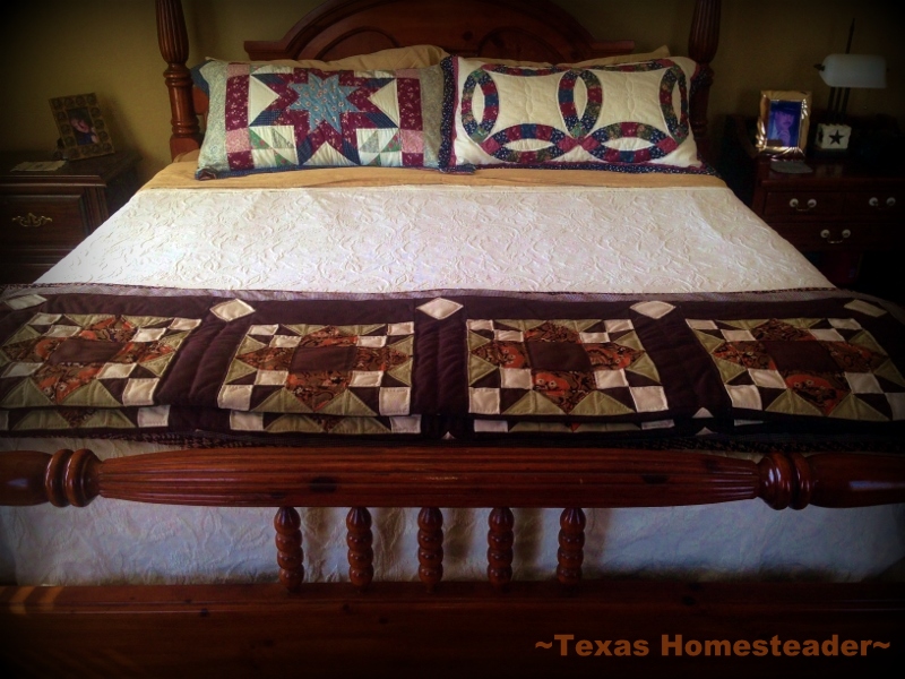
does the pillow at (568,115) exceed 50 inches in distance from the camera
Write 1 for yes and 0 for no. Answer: 1
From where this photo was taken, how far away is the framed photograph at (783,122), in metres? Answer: 3.435 metres
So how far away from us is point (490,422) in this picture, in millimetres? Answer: 2041 millimetres
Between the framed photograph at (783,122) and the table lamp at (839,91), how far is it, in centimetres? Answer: 22.5 centimetres
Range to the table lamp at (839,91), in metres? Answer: 3.504 metres
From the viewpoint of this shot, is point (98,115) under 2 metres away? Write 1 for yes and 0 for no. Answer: 0
